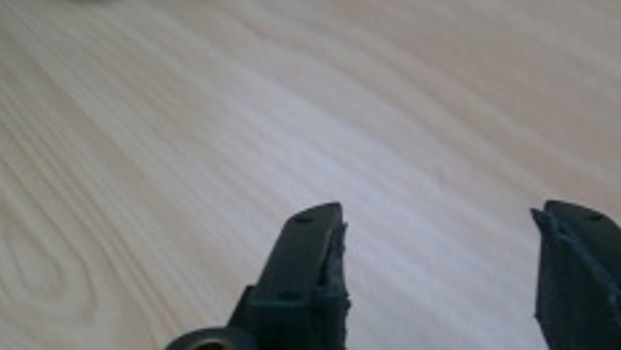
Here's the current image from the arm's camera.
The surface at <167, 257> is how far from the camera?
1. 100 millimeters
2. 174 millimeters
2
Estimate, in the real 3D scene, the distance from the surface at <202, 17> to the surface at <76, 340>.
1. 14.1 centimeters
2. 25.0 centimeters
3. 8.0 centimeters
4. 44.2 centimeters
1
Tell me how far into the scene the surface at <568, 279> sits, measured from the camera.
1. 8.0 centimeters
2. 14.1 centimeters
1
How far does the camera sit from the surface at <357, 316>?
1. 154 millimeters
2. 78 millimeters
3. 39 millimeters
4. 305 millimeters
1
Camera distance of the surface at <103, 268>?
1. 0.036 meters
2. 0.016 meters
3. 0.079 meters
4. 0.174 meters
4
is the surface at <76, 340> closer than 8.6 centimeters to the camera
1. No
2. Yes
1
